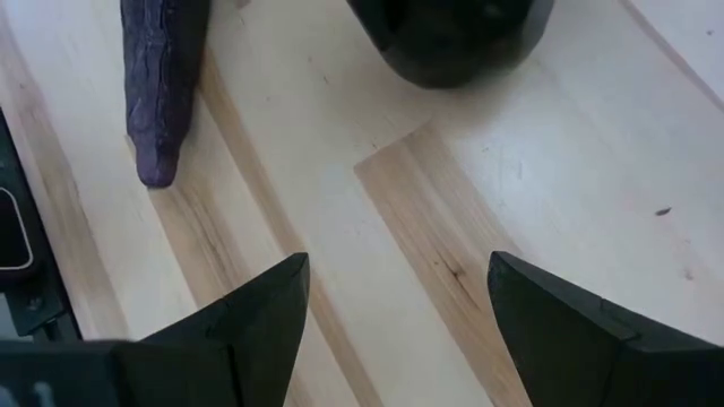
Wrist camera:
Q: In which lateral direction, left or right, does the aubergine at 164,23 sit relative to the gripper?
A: Left for the aubergine at 164,23.
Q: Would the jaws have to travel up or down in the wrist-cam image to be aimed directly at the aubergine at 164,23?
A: Head up to aim at the aubergine at 164,23.
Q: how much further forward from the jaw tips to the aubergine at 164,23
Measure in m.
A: The aubergine at 164,23 is 0.075 metres ahead.
